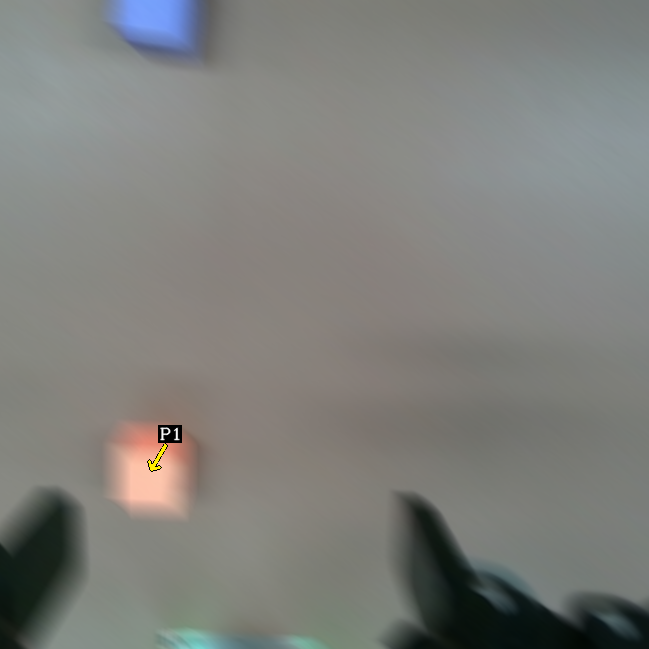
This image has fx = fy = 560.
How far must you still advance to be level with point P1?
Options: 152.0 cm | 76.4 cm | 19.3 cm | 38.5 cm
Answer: 38.5 cm
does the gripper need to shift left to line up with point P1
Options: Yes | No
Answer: Yes
